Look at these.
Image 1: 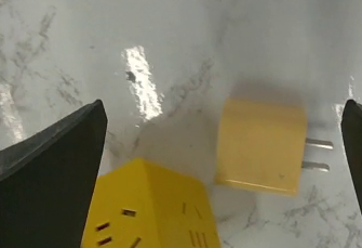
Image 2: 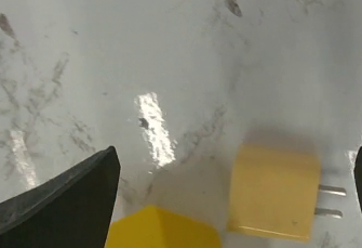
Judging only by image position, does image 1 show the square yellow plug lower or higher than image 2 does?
higher
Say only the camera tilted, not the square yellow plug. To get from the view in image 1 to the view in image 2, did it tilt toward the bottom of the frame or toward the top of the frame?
toward the top of the frame
